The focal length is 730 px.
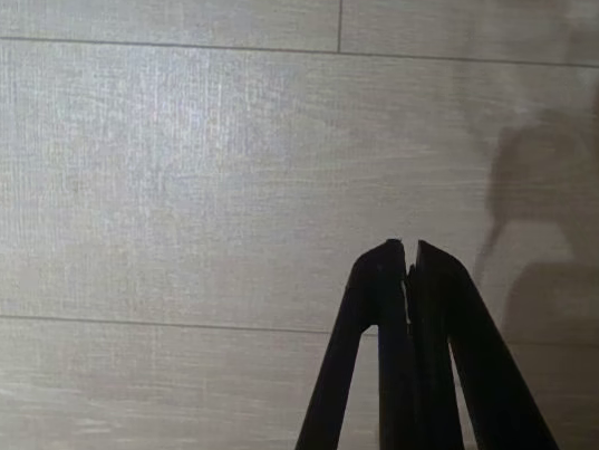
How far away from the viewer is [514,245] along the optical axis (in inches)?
20.03

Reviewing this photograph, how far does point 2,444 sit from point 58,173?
22.1cm

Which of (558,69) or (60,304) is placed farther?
(60,304)

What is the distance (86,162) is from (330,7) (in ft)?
0.649

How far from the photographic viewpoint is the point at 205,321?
0.536m

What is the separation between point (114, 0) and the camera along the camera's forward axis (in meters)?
0.502

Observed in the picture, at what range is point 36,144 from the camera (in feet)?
1.717

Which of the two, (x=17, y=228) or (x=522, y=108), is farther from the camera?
(x=17, y=228)

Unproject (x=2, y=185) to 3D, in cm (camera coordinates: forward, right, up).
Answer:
(53.1, -20.8, 2.7)

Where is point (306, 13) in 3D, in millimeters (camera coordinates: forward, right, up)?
(493, 6, 137)

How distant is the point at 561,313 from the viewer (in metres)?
0.514

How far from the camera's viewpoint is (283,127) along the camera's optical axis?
50.8cm

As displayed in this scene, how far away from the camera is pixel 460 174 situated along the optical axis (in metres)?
0.503

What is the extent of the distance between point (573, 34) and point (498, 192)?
113 mm

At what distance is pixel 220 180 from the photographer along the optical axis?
517 mm

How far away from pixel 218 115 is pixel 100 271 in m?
0.142

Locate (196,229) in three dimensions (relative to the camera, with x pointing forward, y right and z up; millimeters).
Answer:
(525, -71, -4)

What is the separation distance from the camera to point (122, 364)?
21.57 inches

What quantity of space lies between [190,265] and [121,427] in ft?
0.466

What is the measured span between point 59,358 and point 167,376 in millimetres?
82

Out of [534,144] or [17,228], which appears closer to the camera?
[534,144]
